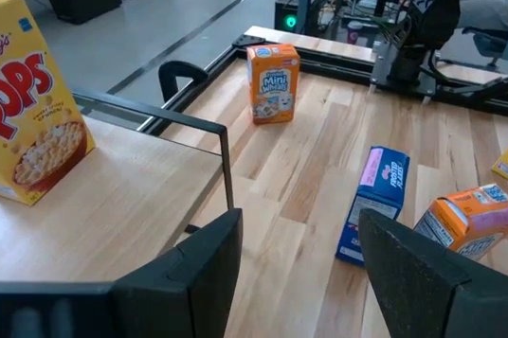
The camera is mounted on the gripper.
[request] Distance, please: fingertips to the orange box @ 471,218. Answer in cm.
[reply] 21.7
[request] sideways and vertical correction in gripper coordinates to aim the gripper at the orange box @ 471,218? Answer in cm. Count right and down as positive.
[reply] 15.5, 7.1
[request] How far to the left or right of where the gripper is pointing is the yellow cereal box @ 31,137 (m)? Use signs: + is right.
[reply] -0.179
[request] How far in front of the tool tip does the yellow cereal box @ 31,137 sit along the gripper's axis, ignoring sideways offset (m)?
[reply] 0.106
